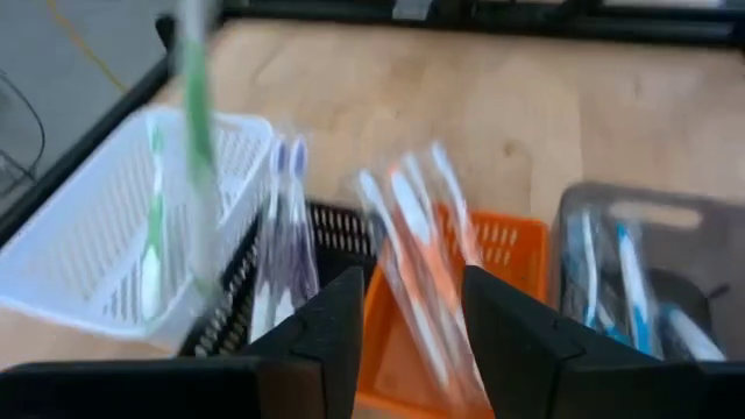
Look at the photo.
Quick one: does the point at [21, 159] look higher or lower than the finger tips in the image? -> The point at [21, 159] is higher in the image.
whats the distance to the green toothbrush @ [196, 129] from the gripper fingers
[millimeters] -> Something like 118 mm.
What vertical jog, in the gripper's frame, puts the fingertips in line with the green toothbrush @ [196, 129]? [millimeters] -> Move 34 mm up.
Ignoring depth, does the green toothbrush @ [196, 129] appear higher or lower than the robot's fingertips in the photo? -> In the photo, the green toothbrush @ [196, 129] appears higher than the robot's fingertips.
